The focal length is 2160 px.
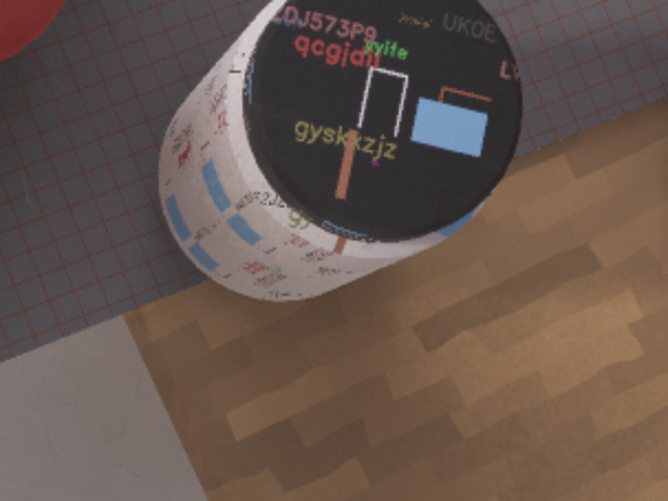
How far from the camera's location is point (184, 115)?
635mm

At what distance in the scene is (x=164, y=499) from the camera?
60.34 inches

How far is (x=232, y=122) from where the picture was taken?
1.813 feet

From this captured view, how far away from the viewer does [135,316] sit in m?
0.675

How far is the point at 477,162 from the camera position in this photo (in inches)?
21.52

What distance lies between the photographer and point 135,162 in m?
0.676

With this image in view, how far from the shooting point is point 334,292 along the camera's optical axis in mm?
687

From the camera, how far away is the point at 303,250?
56.8 cm

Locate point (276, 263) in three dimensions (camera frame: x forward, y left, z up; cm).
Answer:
(60.1, 1.6, -0.4)

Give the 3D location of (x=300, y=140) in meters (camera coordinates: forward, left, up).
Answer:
(0.537, 0.008, 0.027)

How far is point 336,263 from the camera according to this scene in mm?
575
